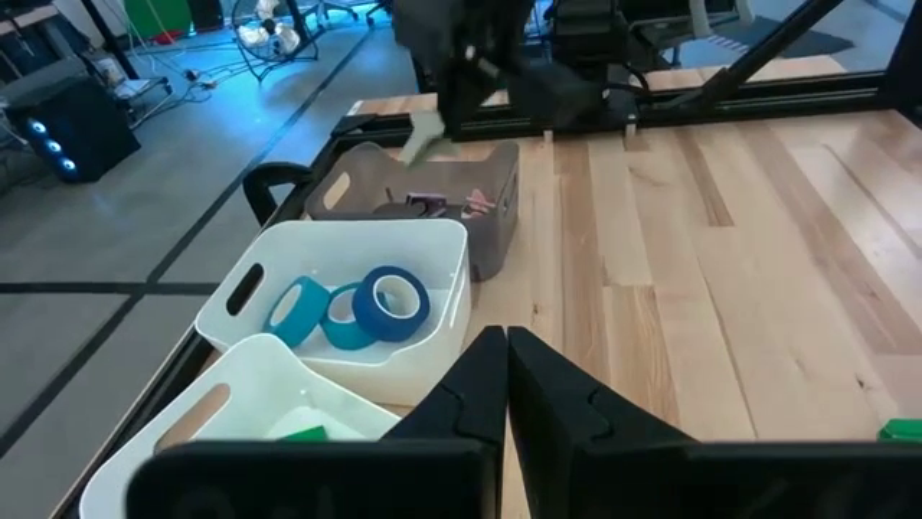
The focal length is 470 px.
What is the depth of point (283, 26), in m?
3.801
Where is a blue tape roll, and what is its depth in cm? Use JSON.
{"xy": [389, 322], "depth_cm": 37.3}
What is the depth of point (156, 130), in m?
3.329
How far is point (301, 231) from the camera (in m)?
0.432
